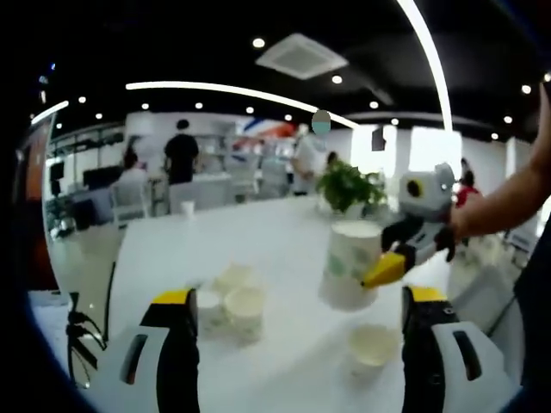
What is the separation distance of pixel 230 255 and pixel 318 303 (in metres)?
0.324

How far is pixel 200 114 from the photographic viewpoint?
4020mm

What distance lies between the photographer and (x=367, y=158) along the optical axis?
551.2cm

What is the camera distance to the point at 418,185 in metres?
0.196

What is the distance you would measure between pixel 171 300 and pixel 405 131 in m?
6.003

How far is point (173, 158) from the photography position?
1.844 m

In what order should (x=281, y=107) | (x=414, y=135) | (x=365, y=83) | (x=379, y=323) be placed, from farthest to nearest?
1. (x=281, y=107)
2. (x=414, y=135)
3. (x=365, y=83)
4. (x=379, y=323)

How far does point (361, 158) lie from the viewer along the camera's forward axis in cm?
567.4

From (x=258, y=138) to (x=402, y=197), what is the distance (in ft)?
18.890

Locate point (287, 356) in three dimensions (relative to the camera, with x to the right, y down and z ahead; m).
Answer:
(-0.009, 0.240, 0.235)

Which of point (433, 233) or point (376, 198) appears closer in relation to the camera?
point (433, 233)

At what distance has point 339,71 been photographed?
258.3 cm

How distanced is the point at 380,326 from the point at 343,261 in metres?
0.145

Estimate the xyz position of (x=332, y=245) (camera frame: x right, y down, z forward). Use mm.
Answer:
(38, 33, 175)

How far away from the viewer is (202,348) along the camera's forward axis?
0.734ft

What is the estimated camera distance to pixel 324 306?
362 mm

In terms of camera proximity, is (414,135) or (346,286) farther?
(414,135)
